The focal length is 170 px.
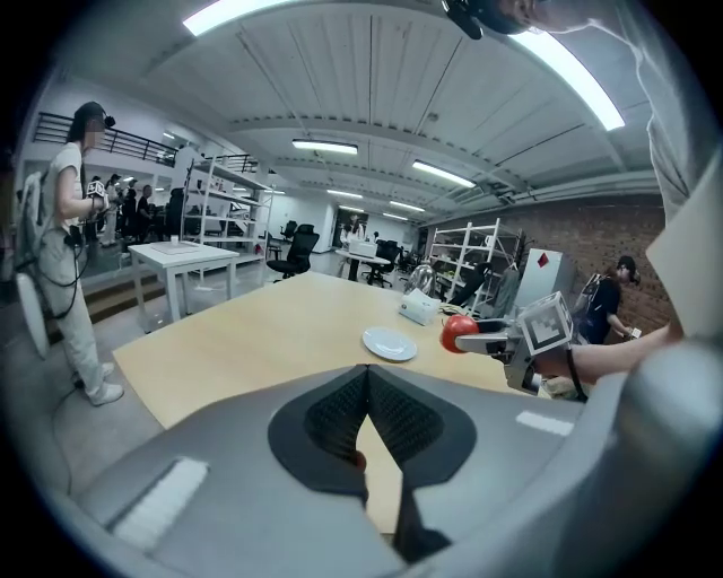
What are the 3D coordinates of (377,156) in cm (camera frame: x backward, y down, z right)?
(-302.5, -265.6, 28.2)

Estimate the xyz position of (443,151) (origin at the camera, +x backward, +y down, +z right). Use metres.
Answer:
(-2.089, -2.052, 1.221)

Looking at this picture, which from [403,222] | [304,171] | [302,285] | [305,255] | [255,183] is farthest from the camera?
[403,222]

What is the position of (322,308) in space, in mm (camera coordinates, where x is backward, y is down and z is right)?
(-582, 86, -146)

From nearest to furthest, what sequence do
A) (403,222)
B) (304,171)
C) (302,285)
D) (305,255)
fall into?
(302,285), (305,255), (304,171), (403,222)

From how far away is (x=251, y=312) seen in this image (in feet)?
1.444

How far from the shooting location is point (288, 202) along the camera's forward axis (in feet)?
16.351

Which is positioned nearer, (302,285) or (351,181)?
(302,285)

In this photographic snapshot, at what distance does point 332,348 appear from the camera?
0.387m

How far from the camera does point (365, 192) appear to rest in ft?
15.868

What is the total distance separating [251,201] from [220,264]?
107.29 inches

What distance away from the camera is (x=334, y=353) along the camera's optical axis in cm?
36.8

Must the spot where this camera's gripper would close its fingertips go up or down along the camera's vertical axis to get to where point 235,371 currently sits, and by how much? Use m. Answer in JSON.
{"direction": "down", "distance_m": 0.104}

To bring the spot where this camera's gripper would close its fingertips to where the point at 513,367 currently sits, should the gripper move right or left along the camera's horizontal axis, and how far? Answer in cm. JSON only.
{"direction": "right", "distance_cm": 23.1}

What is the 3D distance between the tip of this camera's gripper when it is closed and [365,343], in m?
0.316

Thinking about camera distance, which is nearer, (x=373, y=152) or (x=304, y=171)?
(x=373, y=152)

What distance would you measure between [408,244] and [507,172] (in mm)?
3423

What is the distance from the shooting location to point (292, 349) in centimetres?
34.7

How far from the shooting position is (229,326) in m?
0.349

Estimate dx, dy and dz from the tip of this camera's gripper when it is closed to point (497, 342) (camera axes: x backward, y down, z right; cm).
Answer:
(-11.5, 4.1, 20.7)

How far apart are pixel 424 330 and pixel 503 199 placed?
364.6cm

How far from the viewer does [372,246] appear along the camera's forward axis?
9.074 ft

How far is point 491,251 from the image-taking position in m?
2.566

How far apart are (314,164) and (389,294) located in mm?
4429

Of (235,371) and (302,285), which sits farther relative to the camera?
(302,285)

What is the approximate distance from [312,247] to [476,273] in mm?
2203

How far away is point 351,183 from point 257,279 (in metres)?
3.853
